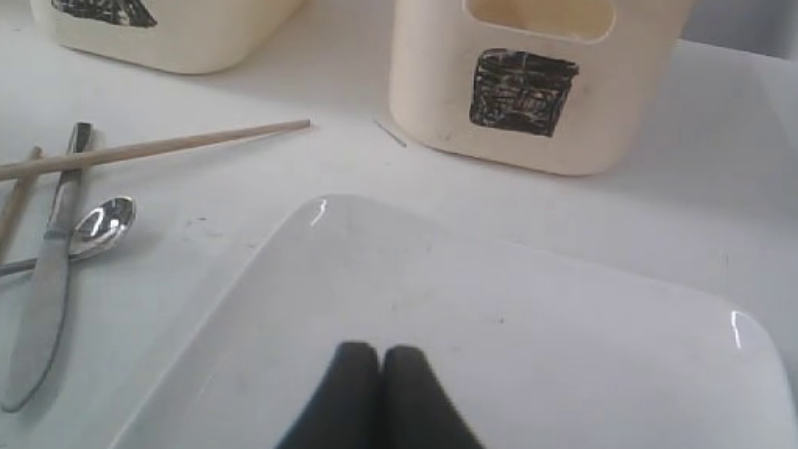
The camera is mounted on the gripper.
left or right the white plate at <586, 364>: right
fingertips to the white plate at <586, 364> along approach axis (millimeters): 198
